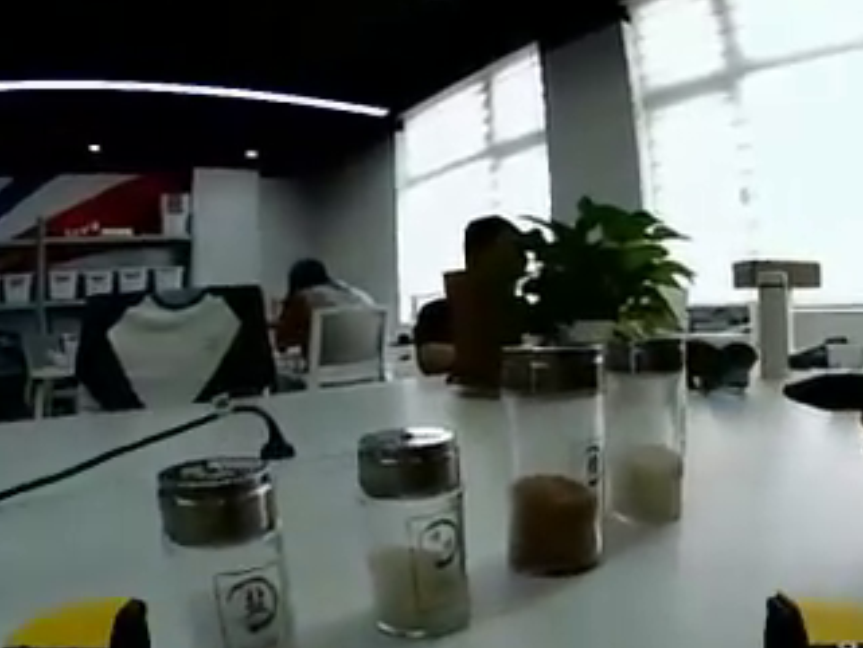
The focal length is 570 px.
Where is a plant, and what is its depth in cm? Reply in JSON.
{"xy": [600, 264], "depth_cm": 98.5}
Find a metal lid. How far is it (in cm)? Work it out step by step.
Location: (404, 461)
Endpoints: (358, 463), (458, 463)
Size in the image = 458 - 358 = 100 px
Physical size ≈ 4.1 cm
Depth = focal length × physical size / size in the image = 570 × 4.1 / 100 = 23.4 cm
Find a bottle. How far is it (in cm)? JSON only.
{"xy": [213, 501], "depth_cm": 16.8}
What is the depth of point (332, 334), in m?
2.649
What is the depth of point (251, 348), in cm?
117.0
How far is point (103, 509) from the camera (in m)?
0.384
